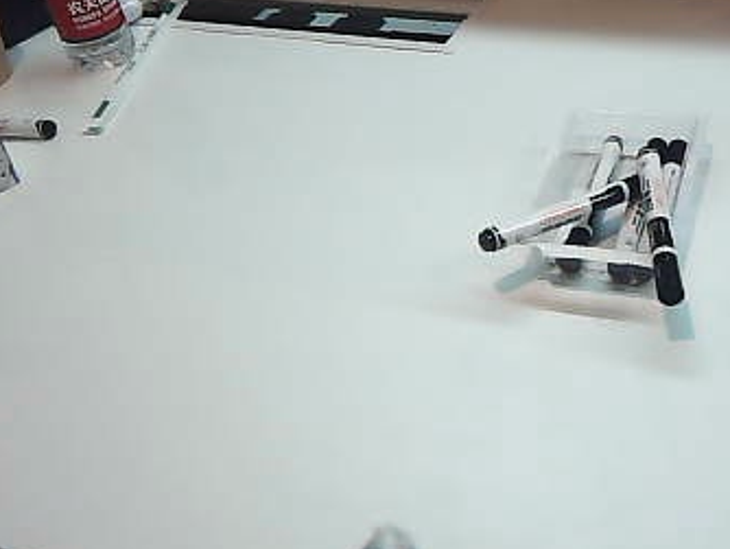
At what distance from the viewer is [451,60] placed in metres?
0.88

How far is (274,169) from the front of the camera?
2.604 ft

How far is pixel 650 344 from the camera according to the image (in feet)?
1.88

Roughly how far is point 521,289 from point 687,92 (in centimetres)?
26.4

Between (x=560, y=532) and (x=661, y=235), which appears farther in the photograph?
(x=661, y=235)

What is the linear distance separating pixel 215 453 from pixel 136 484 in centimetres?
4.3

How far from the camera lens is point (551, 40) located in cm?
87.7

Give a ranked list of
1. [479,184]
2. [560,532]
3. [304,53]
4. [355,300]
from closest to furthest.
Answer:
[560,532], [355,300], [479,184], [304,53]

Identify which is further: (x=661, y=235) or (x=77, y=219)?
(x=77, y=219)

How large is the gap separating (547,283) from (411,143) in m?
0.21

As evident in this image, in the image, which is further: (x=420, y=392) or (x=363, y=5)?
(x=363, y=5)

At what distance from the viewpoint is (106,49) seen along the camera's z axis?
96.5 cm

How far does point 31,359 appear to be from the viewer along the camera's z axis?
2.210ft

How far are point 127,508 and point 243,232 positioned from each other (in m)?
0.23

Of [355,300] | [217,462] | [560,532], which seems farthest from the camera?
[355,300]

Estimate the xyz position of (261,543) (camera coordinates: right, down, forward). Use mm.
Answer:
(-51, 135, 527)

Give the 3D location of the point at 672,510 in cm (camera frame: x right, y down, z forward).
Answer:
(15.2, 11.7, 48.9)

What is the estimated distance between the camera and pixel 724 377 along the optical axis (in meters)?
0.54

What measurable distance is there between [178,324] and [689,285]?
330 mm

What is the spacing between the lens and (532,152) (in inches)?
29.42

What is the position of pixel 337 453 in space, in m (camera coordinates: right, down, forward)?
(-0.014, 0.098, 0.561)

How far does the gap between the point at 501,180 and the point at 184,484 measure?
1.024ft

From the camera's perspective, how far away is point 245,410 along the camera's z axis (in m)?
0.60
